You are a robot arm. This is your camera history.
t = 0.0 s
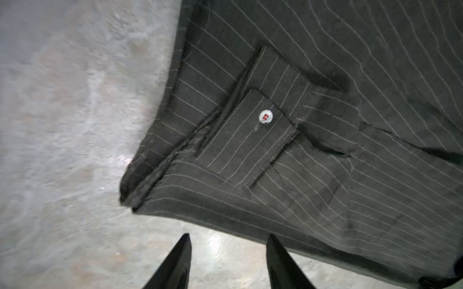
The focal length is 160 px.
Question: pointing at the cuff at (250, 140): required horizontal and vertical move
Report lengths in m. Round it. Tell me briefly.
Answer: To face the cuff at (250, 140) head-on, the hand should translate 0.02m right and 0.03m up.

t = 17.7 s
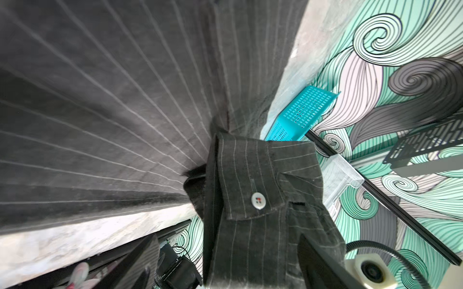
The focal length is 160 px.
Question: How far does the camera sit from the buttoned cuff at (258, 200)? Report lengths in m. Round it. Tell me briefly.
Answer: The estimated depth of the buttoned cuff at (258, 200) from the camera is 0.13m.

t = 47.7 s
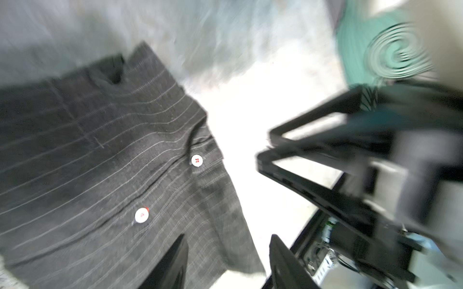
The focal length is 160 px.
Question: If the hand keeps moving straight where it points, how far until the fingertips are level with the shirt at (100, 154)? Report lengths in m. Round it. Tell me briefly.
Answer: Along the tool axis, the shirt at (100, 154) sits beyond the tool tip by 0.07m.

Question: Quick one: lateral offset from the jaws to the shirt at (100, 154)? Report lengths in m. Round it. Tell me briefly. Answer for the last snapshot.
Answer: The side-to-side move that centers the gripper on the shirt at (100, 154) is 0.12m left.

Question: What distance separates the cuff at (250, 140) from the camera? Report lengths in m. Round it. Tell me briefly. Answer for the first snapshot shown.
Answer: Measured from the camera, the cuff at (250, 140) is 0.15m away.

